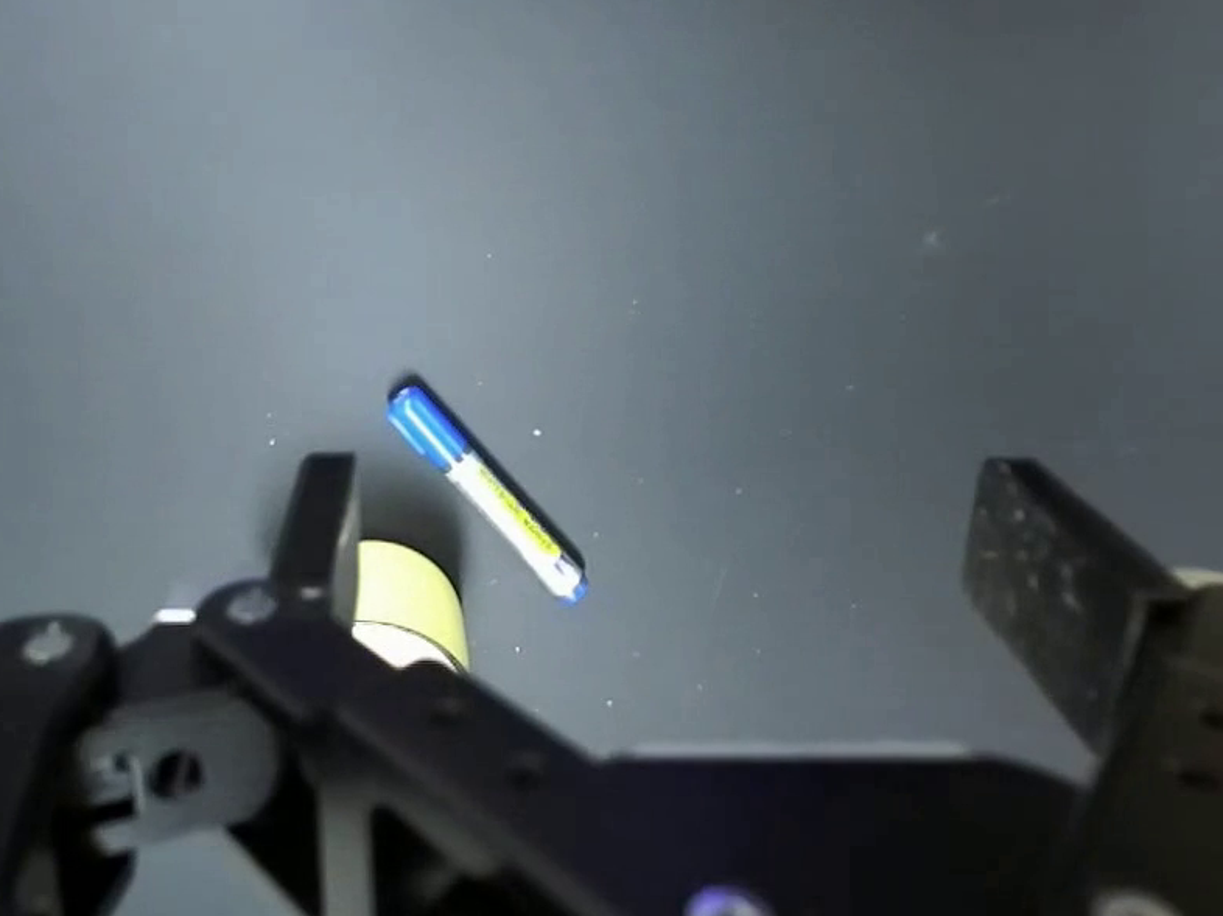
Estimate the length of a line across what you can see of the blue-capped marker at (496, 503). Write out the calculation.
Actual span ≈ 13.2 cm
Edge pixels: (395, 392), (580, 597)
Span in pixels = sqrt((580 - 395)^2 + (597 - 392)^2) = 276 px
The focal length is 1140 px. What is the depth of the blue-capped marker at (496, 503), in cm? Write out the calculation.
Depth = focal length * actual span / span in pixels = 1140 * 13.2 / 276 = 54.5 cm
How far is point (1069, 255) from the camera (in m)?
0.513
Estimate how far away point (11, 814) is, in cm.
8.6
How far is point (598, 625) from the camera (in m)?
0.562
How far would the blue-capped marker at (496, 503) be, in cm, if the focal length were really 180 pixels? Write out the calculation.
Depth = focal length * actual span / span in pixels = 180 * 13.2 / 276 = 8.6 cm
